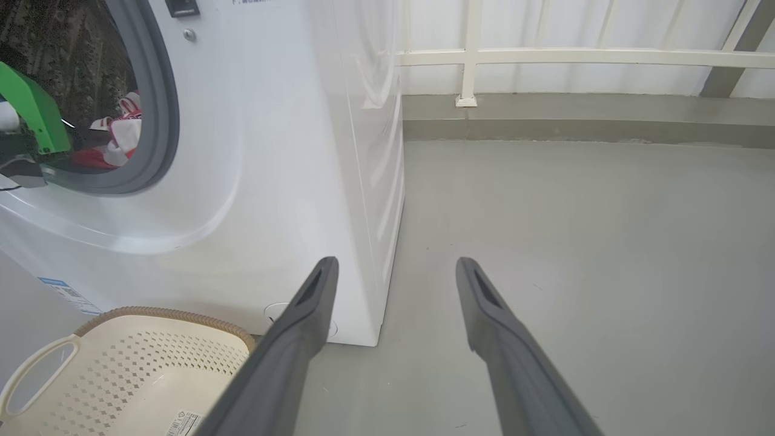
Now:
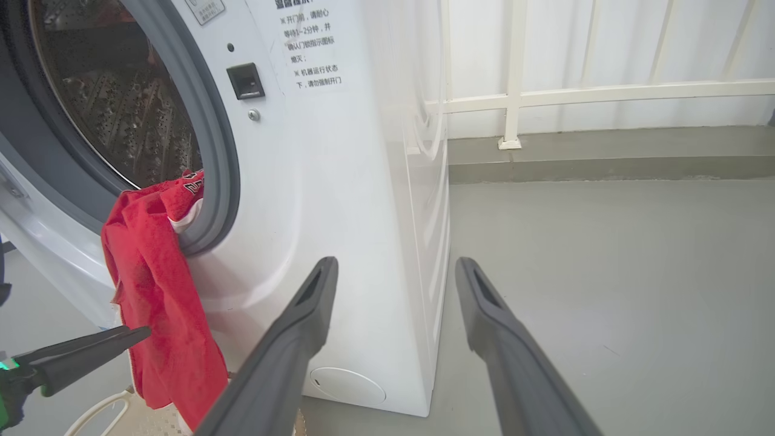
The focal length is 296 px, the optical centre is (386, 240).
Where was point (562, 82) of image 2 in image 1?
[519, 41]
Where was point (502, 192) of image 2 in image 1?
[457, 150]
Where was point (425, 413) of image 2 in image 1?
[373, 343]
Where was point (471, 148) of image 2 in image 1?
[430, 104]
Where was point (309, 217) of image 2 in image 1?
[251, 148]
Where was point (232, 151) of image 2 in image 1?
[168, 76]
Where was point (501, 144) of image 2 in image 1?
[458, 101]
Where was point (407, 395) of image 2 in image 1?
[356, 328]
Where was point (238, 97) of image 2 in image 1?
[172, 14]
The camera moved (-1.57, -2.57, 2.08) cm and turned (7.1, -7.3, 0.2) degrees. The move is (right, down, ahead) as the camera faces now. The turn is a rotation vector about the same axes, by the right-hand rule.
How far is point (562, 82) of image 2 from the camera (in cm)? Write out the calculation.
Same point in image 1: (519, 41)
Lens distortion: small
With the camera's turn undone = (519, 41) rotated by (-7.1, 7.3, -0.2) degrees = (555, 79)
Parallax in x = 555 - 562 = -7 px, too small to triangulate
Depth ≈ 93.8 cm
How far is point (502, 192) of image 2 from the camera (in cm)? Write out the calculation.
Same point in image 1: (457, 150)
Lens distortion: small
With the camera's turn undone = (457, 150) rotated by (-7.1, 7.3, -0.2) degrees = (495, 186)
Parallax in x = 495 - 502 = -7 px, too small to triangulate
Depth ≈ 93.9 cm
